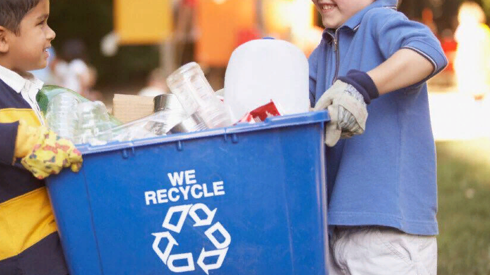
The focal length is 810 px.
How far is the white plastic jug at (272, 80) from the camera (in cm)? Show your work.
Edges: (224, 80), (308, 80)
Actual size ≈ 22.7 cm
Size in the image = 308 − 224 = 84 px
Depth = focal length × actual size ÷ size in the image = 810 × 22.7 ÷ 84 = 218.9 cm
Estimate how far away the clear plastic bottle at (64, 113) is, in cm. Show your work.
Edges: (67, 90), (67, 139)
Actual size ≈ 13.8 cm
Size in the image = 139 − 90 = 49 px
Depth = focal length × actual size ÷ size in the image = 810 × 13.8 ÷ 49 = 228.1 cm
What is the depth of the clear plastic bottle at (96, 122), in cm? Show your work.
Edges: (96, 101), (96, 144)
Actual size ≈ 12.2 cm
Size in the image = 144 − 101 = 43 px
Depth = focal length × actual size ÷ size in the image = 810 × 12.2 ÷ 43 = 229.8 cm
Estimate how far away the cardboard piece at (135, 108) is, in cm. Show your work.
Edges: (112, 108), (153, 108)
Actual size ≈ 12.1 cm
Size in the image = 153 − 112 = 41 px
Depth = focal length × actual size ÷ size in the image = 810 × 12.1 ÷ 41 = 239.0 cm
